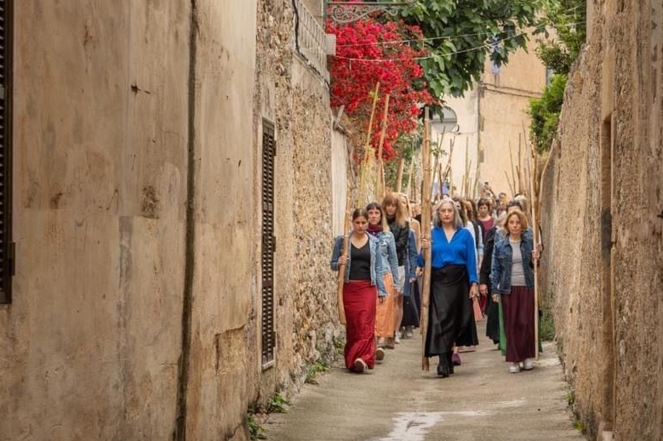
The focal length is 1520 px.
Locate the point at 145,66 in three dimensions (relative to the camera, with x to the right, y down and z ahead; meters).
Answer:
(-0.93, -0.77, 7.60)

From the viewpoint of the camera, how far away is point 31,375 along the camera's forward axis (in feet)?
19.2

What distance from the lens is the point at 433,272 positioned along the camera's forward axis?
16782 mm

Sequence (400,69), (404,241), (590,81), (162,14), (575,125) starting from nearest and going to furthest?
(162,14), (590,81), (575,125), (404,241), (400,69)

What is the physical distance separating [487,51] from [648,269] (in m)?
22.1

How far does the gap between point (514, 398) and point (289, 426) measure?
2.82 m

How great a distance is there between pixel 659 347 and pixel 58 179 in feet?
8.53

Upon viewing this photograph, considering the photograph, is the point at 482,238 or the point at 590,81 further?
the point at 482,238

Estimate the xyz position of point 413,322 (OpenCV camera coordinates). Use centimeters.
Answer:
(118, 148, 2201)

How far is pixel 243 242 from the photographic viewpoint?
1071 cm

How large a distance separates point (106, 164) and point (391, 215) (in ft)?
42.5

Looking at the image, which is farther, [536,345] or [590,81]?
[536,345]

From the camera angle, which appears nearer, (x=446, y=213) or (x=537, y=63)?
(x=446, y=213)

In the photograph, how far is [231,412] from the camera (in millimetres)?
10066

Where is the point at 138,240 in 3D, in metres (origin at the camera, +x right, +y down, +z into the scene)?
(-0.96, 0.10, 7.52)

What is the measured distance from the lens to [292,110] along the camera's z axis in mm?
14365

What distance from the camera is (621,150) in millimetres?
8412

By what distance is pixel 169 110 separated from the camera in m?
8.17

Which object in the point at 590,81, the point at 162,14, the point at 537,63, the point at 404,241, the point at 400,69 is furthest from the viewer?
the point at 537,63

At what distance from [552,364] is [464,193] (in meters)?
17.8

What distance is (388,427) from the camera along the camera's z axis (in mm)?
12041

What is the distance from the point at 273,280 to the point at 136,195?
5594mm

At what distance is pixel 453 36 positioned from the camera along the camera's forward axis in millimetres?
27983
